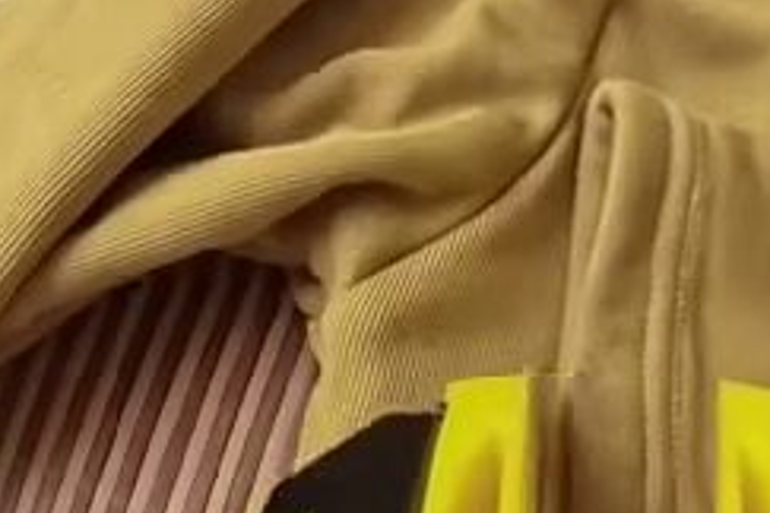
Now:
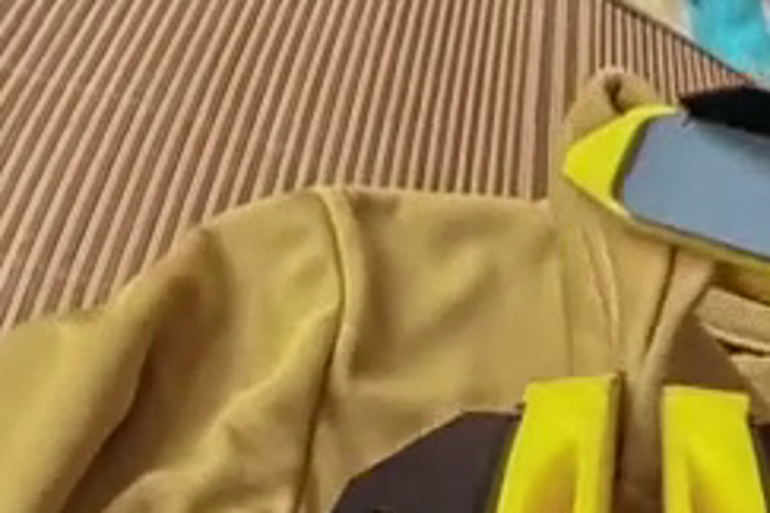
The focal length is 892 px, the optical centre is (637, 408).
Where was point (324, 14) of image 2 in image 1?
out of view
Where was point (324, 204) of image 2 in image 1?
out of view
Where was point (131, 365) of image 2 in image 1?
out of view
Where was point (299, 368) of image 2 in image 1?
out of view
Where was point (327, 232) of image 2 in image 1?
out of view
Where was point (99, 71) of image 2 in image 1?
out of view
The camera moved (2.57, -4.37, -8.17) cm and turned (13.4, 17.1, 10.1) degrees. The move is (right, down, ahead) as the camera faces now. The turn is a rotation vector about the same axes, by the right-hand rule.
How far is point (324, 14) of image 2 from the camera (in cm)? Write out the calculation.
In image 1: out of view, so can't triangulate
Estimated depth ≈ 42.3 cm
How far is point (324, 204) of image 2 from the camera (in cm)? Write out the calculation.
In image 1: out of view, so can't triangulate
Estimated depth ≈ 33.4 cm
